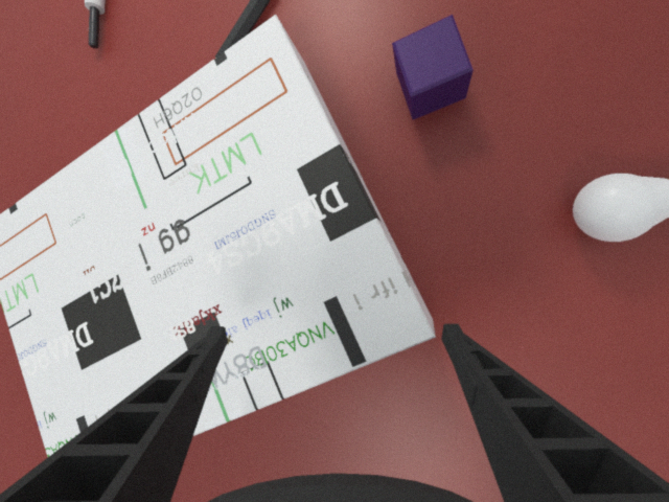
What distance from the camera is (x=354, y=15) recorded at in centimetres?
20.1

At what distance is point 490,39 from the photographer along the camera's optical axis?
18.1cm

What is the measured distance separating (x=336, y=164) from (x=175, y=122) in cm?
9.7

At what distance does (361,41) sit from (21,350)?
28.7 centimetres

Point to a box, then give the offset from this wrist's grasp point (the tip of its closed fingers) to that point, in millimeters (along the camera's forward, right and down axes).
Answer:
(206, 250), offset (28, -68, -37)

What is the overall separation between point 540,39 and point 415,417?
217mm

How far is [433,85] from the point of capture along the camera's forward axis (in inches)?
6.26

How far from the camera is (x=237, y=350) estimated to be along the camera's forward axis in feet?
0.546

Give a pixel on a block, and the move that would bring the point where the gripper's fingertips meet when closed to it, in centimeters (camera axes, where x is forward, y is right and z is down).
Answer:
[433, 67], offset (1.4, 4.8, -12.5)

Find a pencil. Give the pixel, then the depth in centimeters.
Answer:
(244, 23), 21.1 centimeters

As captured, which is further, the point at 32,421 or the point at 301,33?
the point at 32,421

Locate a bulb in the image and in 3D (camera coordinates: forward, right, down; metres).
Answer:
[621,206], at (0.137, 0.121, -0.019)

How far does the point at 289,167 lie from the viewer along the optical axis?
0.162 meters

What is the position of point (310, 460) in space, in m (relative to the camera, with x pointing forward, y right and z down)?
(0.201, -0.014, 0.129)

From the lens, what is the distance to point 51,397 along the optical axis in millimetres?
198

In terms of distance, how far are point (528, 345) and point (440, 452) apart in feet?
0.249

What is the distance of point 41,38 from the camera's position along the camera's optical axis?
0.272 m

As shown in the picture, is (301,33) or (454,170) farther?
(301,33)

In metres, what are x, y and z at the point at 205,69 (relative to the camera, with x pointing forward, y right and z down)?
(0.176, -0.070, -0.098)

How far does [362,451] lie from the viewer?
7.59 inches

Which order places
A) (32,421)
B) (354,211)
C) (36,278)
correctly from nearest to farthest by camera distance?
(354,211) < (36,278) < (32,421)

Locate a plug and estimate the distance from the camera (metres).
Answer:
(94,20), 0.246 metres
